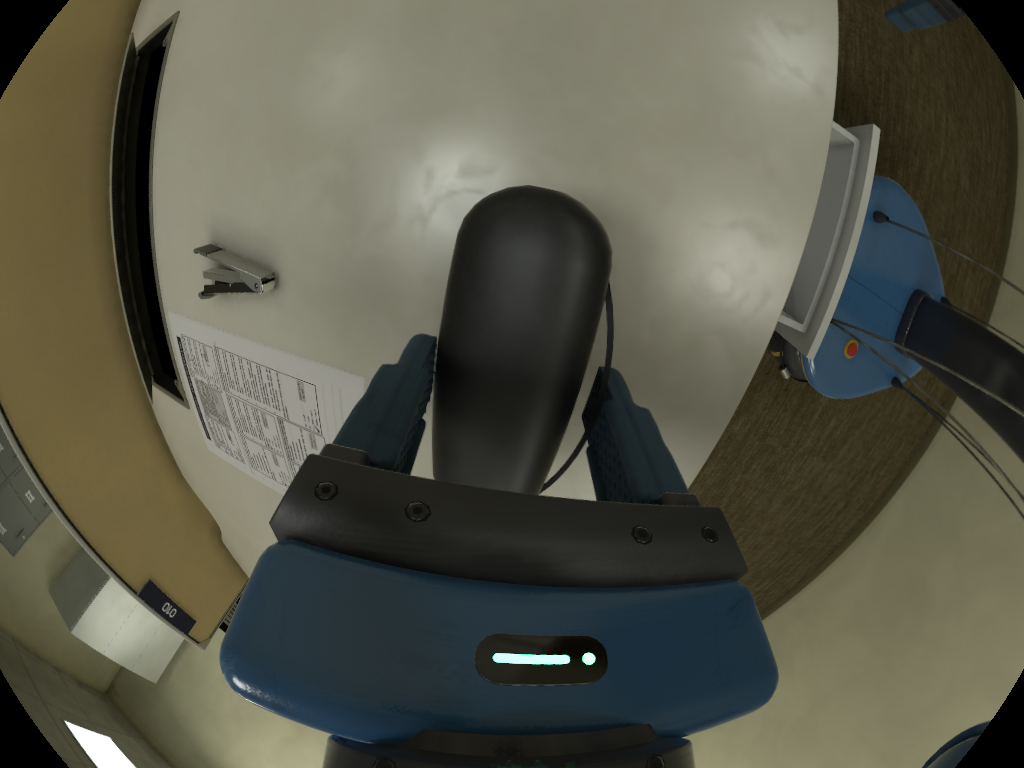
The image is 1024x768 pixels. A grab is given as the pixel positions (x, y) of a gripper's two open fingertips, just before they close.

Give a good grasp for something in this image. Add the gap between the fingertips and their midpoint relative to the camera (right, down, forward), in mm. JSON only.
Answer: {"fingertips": [[236, 304], [238, 244]], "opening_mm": 53, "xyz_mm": [-221, -87, 214]}

